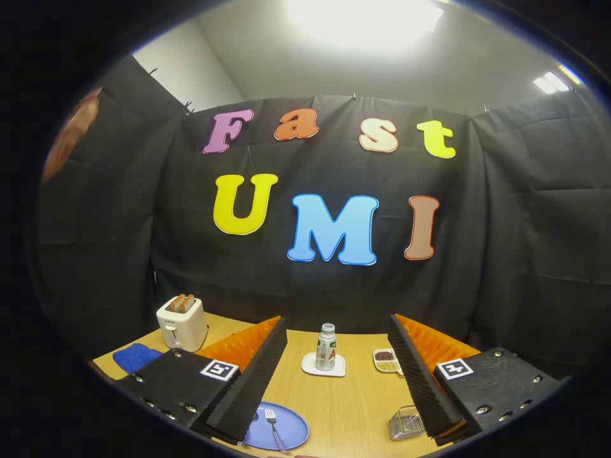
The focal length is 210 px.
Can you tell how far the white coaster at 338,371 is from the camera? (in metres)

0.514 m

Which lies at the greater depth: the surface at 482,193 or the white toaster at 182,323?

the surface at 482,193

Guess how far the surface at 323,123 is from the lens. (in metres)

0.867 m

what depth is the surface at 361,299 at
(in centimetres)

80.5 cm

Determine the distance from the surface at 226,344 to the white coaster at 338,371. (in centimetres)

62.3 cm

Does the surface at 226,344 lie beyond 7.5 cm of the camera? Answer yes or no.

yes

